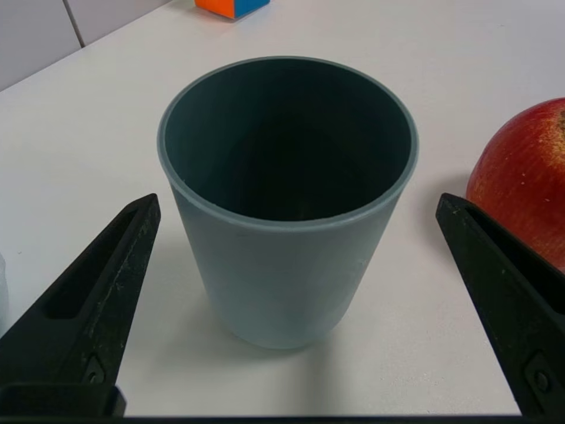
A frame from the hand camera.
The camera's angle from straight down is 38°.
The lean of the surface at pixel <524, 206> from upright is 7°.
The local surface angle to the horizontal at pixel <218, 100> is 87°.
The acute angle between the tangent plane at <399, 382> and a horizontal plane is 0°.
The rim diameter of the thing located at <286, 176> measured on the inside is 6cm.
